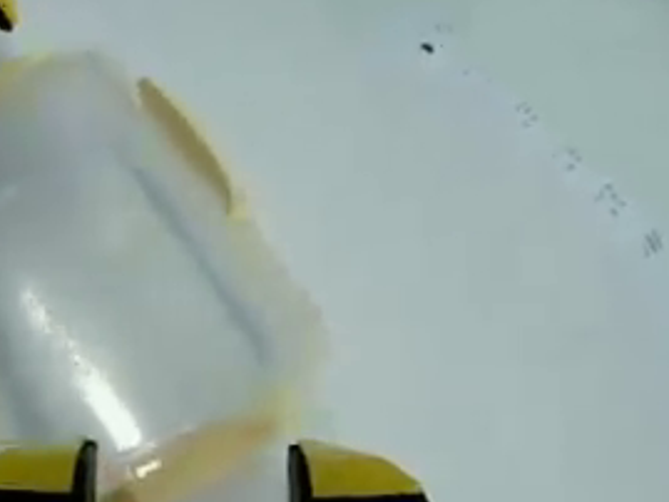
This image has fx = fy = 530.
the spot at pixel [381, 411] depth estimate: 22 cm
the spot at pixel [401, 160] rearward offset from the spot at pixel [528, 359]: 5 cm
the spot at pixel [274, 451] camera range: 20 cm
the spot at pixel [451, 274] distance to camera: 26 cm
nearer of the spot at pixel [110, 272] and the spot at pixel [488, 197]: the spot at pixel [110, 272]
